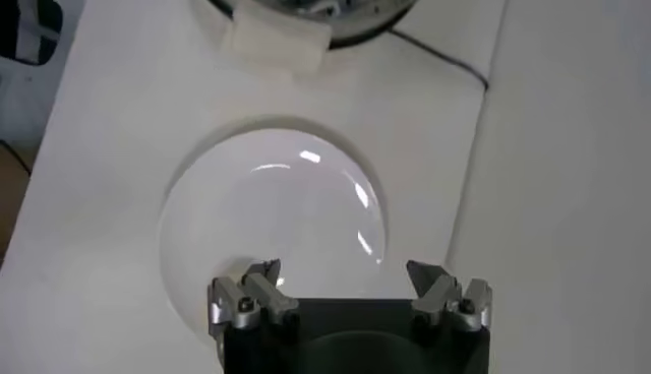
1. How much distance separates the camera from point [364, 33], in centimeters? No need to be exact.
From the viewpoint of this photo, point [364, 33] is 35 centimetres away.
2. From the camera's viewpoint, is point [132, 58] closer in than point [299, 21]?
no
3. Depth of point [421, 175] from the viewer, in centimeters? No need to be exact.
Point [421, 175] sits 54 centimetres from the camera.
